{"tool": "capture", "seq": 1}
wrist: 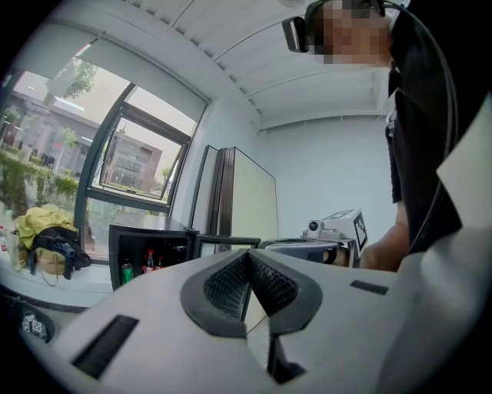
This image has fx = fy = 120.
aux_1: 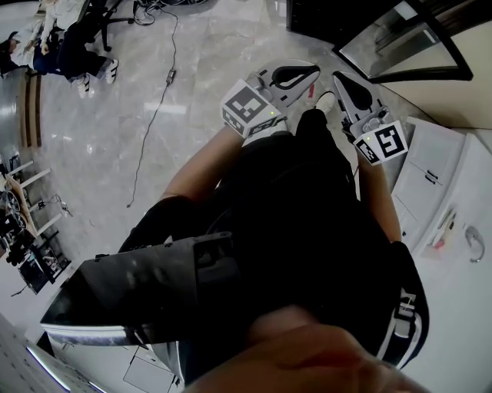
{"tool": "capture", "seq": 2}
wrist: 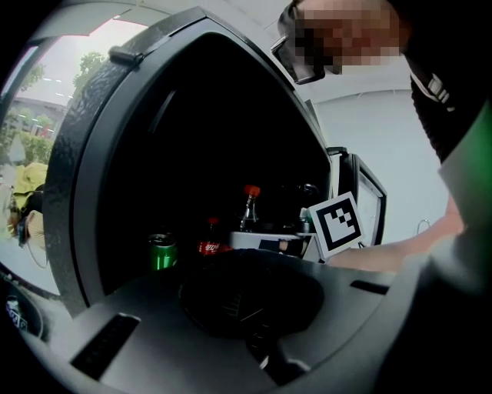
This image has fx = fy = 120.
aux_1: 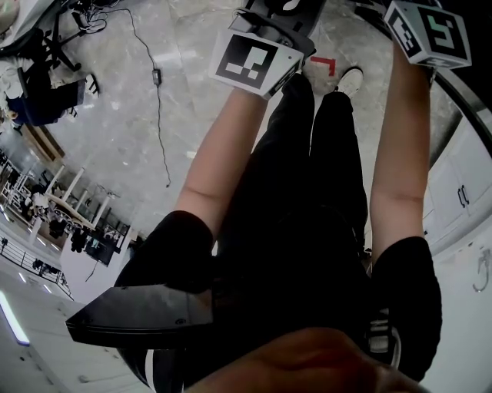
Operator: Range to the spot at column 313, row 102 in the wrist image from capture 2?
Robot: 142.9 centimetres from the camera.
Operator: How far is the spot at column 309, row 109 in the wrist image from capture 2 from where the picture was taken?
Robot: It's roughly 71.6 centimetres from the lens.
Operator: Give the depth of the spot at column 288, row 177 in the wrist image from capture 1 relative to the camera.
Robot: Somewhere near 158.8 centimetres.
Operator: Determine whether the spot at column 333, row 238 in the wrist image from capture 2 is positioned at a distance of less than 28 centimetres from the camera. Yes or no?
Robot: yes
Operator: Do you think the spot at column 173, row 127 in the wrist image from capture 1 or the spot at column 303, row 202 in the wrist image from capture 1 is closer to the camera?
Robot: That would be the spot at column 173, row 127 in the wrist image from capture 1.
